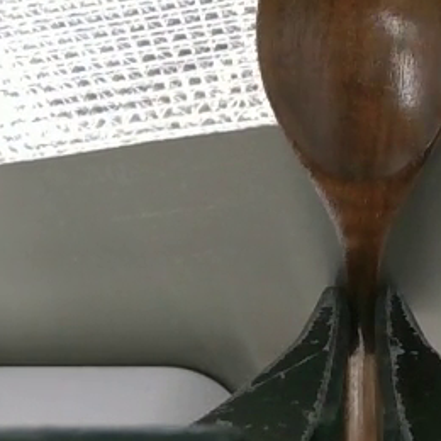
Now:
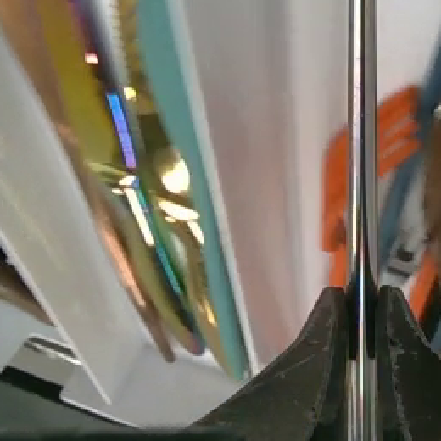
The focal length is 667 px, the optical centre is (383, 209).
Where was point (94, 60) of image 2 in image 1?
out of view
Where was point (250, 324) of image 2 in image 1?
out of view
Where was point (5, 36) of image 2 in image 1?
out of view
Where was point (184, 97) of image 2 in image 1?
out of view
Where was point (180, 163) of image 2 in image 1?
out of view
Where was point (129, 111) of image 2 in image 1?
out of view
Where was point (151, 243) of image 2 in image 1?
out of view
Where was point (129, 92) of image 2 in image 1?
out of view
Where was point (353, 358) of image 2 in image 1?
on the gripper
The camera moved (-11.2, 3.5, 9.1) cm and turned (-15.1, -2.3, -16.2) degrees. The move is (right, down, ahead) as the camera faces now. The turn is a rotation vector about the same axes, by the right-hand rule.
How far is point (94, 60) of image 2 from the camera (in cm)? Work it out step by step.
Match in image 1: out of view, so can't triangulate
Depth by eye ≈ 16.5 cm
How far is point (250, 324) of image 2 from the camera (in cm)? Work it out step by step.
Match in image 1: out of view, so can't triangulate
Depth by eye ≈ 18.9 cm
